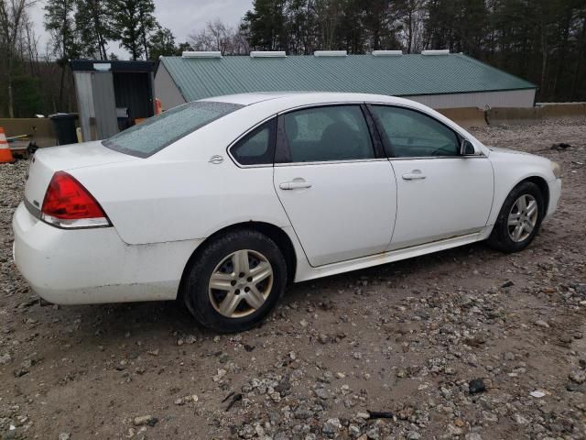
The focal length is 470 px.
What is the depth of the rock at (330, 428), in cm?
238.5
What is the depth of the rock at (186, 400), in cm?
259.7
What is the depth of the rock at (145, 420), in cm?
244.1
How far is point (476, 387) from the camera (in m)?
2.673
